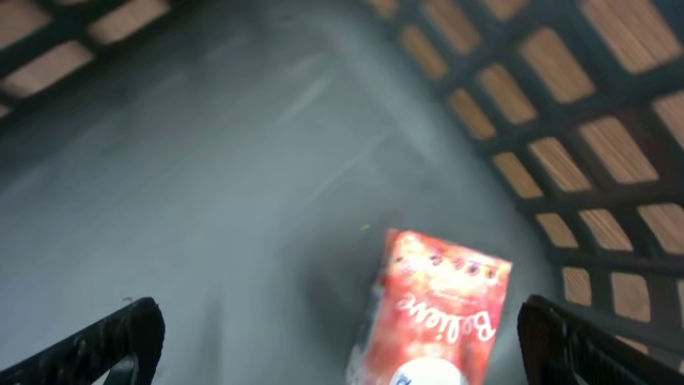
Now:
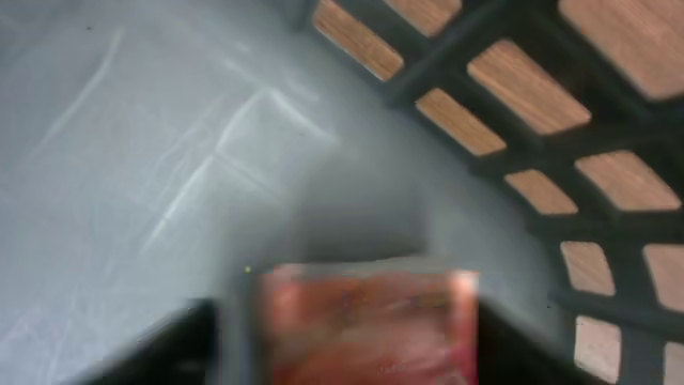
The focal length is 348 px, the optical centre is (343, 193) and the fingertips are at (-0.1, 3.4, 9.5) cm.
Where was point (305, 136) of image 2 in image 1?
[420, 159]
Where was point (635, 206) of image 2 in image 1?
[610, 247]
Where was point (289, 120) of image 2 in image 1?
[413, 146]
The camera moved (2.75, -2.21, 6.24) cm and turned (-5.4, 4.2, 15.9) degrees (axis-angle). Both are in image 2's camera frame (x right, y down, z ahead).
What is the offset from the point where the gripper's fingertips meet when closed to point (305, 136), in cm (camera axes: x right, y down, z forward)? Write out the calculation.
Match in image 1: (420, 159)
Lens distortion: small
Without the rotation = (420, 159) rotated by (5.4, -4.2, -15.9) degrees = (378, 110)
Shift in x = 378 - 305 = 73 px
Pixels from centre = 378 - 343 = 35 px
Depth = (focal length * move right - pixels from centre * move ahead) / shift = (348 * 2.75 - 35 * 6.24) / 73 = (957 - 218.4) / 73 = 738.6 / 73 = 10.1 cm
Right of the camera = (x - centre x) * depth / focal length = (305 - 343) * 10.1 / 348 = -1.1 cm
Down from the camera = (y - centre y) * depth / focal length = (136 - 193) * 10.1 / 348 = -1.7 cm
Offset = (right, down, depth) - fingertips = (-1.1, -1.7, 10.1) - (-0.1, 3.4, 9.5) = (-1.0, -5.1, 0.6) cm
Would closing now pinch that exact spot? no
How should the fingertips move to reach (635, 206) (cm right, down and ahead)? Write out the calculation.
Match in image 1: (610, 247)
Lens distortion: small
Without the rotation = (610, 247) rotated by (5.4, -4.2, -15.9) degrees = (572, 145)
Shift in x = 572 - 635 = -63 px
Pixels from centre = 572 - 343 = 229 px
Depth = (focal length * move right - pixels from centre * move ahead) / shift = (348 * 2.75 - 229 * 6.24) / (-63) = (957 - 1428.96) / (-63) = -471.96 / (-63) = 7.5 cm
Right of the camera = (x - centre x) * depth / focal length = (635 - 343) * 7.5 / 348 = 6.3 cm
Down from the camera = (y - centre y) * depth / focal length = (206 - 193) * 7.5 / 348 = 0.3 cm
Offset = (right, down, depth) - fingertips = (6.3, 0.3, 7.5) - (-0.1, 3.4, 9.5) = (6.4, -3.1, -2.0) cm
Would closing now pinch that exact spot? no
